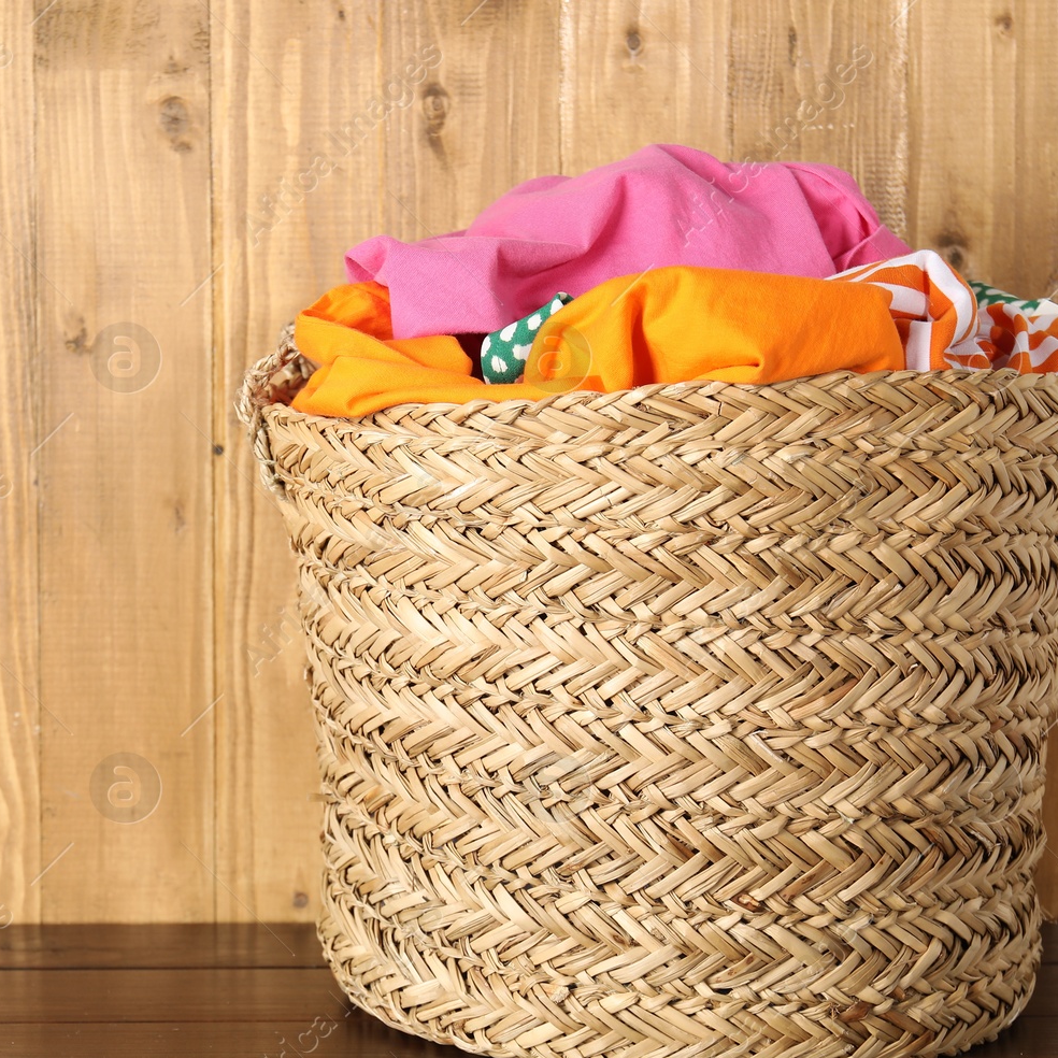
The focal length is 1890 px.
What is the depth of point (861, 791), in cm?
92.4
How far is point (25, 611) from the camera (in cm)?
124.0
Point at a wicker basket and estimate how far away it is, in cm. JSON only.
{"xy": [694, 704], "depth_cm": 91.3}
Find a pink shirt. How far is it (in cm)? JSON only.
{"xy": [625, 238], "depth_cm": 101.7}
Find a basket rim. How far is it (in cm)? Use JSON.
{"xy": [716, 387], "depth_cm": 89.6}
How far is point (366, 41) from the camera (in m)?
1.224
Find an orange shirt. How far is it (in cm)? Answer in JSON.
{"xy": [608, 339], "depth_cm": 91.2}
